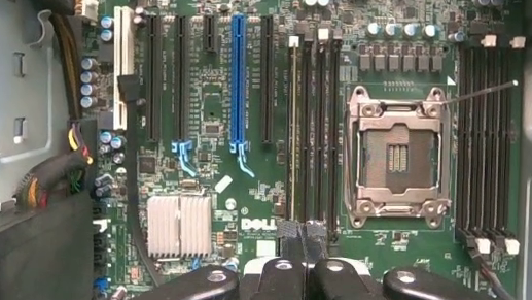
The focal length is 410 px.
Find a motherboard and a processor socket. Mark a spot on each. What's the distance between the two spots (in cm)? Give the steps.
Motherboard: pixel (303, 79), depth ≈ 29.2 cm
Processor socket: pixel (396, 141), depth ≈ 29.2 cm
Gap in the image plane ≈ 8.1 cm
Depth gap = 29.2 - 29.2 = 0.0 cm
Distance = sqrt(gap in the image plane^2 + depth gap^2) = sqrt(8.1^2 + 0.0^2) = 8.1 cm
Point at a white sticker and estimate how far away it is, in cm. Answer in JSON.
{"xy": [225, 181], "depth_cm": 29.6}
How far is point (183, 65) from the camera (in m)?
0.286
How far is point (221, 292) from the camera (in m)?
0.091
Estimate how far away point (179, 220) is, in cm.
28.8
